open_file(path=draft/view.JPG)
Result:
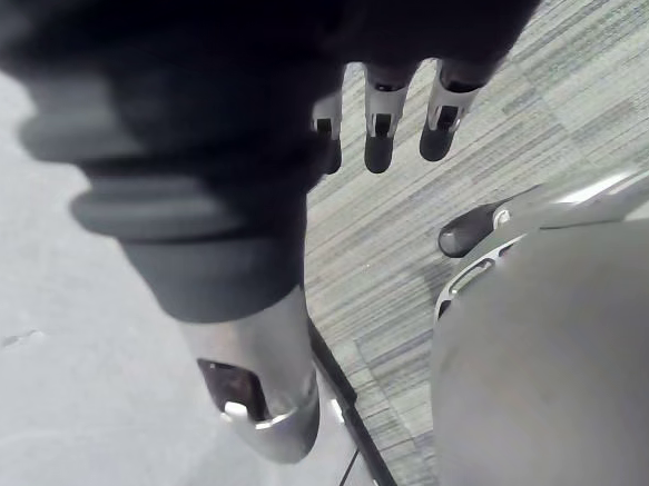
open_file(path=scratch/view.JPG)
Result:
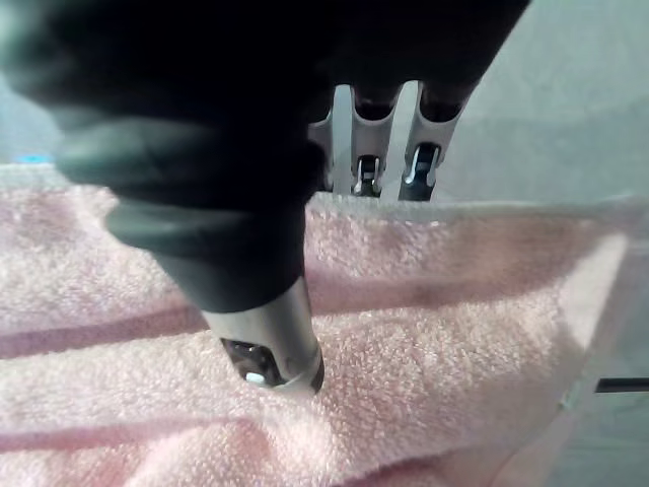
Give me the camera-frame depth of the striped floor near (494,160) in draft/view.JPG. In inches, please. 23.1
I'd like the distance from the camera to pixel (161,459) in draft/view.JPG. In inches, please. 13.7
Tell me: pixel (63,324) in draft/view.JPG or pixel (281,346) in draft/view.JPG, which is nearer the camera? pixel (281,346) in draft/view.JPG
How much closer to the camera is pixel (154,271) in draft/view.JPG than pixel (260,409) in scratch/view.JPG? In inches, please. 1.9
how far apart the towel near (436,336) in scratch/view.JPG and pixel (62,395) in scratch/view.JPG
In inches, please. 5.3
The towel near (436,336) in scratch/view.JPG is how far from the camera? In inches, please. 4.5
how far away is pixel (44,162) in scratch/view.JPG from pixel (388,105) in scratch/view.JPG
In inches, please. 5.4
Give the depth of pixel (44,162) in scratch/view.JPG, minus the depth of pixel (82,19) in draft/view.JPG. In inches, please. 3.3
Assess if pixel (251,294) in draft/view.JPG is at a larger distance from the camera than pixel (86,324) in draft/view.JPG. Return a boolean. False
